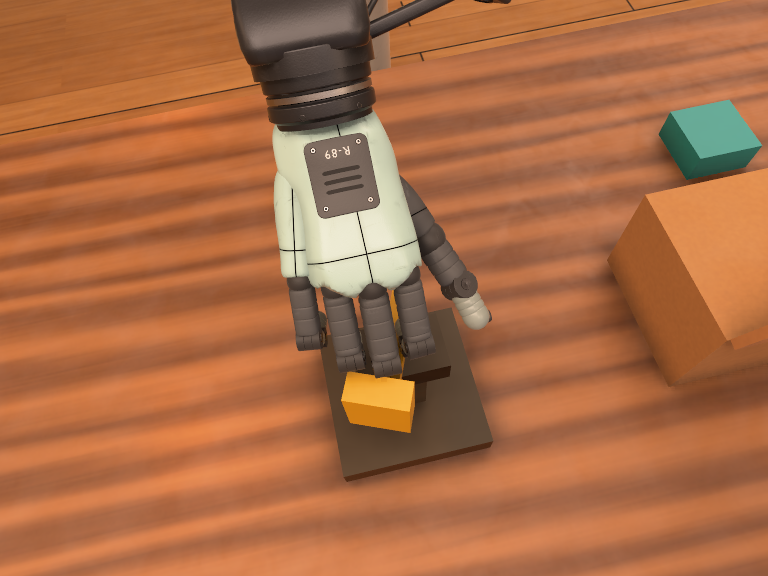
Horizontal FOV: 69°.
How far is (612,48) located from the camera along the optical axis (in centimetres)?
72.7

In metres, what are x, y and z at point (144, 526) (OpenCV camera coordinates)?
(-0.206, 0.205, 0.481)

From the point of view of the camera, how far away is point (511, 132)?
668 mm

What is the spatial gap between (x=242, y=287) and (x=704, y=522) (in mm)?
472

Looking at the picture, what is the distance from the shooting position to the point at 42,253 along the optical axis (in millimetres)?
620

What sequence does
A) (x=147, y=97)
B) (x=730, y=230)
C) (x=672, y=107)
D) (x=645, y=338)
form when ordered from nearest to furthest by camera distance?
1. (x=730, y=230)
2. (x=645, y=338)
3. (x=672, y=107)
4. (x=147, y=97)

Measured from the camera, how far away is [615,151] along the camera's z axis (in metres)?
0.647

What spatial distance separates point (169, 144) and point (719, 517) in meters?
0.689

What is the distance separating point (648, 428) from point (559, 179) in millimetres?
284

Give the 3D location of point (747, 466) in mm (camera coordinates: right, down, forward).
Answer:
(311, 153, 479)

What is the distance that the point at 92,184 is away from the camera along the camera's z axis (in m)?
0.663

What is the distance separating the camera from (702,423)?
1.634ft

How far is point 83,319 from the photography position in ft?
1.898

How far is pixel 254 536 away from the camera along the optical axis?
18.61 inches

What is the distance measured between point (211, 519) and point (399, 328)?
0.262 m

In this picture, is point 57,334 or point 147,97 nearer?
point 57,334

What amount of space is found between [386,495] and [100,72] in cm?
195.0

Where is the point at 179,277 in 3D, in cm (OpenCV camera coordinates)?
(-21.8, -1.1, 59.6)

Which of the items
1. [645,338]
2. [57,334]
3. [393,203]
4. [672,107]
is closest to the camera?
[393,203]

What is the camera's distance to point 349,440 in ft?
1.580

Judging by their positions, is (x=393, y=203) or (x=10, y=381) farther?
(x=10, y=381)

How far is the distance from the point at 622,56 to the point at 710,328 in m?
0.438

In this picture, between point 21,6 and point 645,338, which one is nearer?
point 645,338
